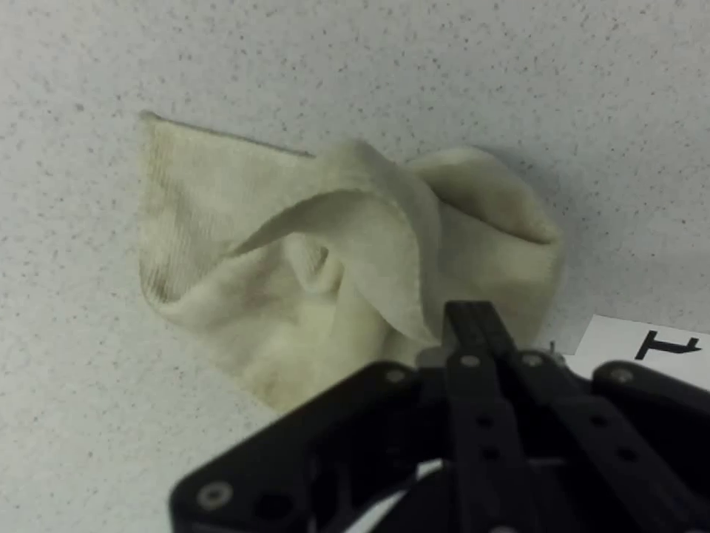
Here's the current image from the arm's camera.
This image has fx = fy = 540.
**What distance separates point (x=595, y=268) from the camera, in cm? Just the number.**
28.9

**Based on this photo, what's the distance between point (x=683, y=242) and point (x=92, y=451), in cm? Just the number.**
33.9

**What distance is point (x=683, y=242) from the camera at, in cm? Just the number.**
28.9

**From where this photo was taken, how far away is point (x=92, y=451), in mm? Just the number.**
298

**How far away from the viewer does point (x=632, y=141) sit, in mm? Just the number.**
259

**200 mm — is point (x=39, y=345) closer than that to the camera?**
no

